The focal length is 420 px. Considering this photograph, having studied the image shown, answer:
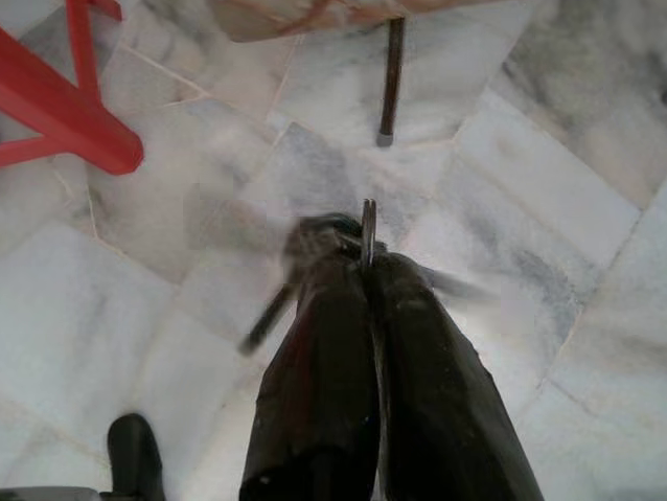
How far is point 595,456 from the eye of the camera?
2.097 ft

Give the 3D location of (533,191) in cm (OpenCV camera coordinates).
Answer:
(33.3, -9.7, 69.7)

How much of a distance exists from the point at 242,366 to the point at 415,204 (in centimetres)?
38.4

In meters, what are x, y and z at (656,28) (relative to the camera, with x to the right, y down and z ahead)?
(0.558, -0.384, 0.724)

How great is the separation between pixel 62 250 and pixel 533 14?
92.0 centimetres

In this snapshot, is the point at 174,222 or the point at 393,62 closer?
the point at 393,62

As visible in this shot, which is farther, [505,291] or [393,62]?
[505,291]

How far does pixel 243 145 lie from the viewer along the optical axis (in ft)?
2.38

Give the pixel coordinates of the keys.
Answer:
(314, 245)

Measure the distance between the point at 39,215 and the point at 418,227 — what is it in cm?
64.9

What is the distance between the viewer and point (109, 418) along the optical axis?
26.15 inches

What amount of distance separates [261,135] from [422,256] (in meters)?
0.34

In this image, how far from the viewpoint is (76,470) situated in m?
0.66

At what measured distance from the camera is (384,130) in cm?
67.4

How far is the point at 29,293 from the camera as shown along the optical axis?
701 millimetres

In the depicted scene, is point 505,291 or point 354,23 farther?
point 505,291

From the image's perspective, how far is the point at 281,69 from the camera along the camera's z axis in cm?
74.2

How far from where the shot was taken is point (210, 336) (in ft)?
2.22
